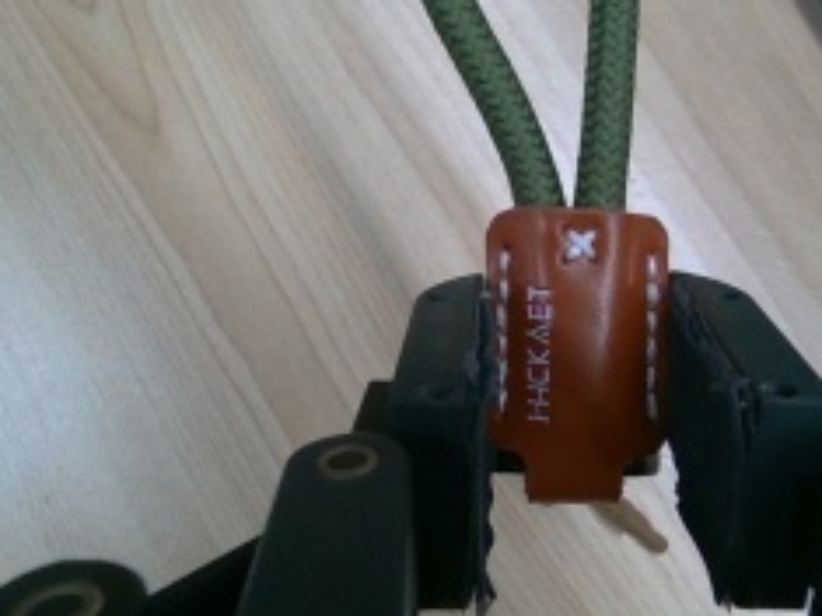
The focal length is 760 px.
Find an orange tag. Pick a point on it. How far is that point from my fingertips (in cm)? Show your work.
Where the fingertips would meet: pixel (573, 337), depth ≈ 11.2 cm
Orange tag: pixel (578, 260), depth ≈ 9.4 cm
Ahead = object depth − fingertip depth = 9.4 − 11.2 = -1.8 cm
Right of the fingertips ≈ -0.1 cm
Down from the fingertips ≈ -1.1 cm
Distance = √(ahead² + right² + down²) = √((-1.8)² + (-0.1)² + (-1.1)²) = 2.1 cm
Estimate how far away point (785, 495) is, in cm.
7.6
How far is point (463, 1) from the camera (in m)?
0.097
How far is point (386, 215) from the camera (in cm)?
20.7
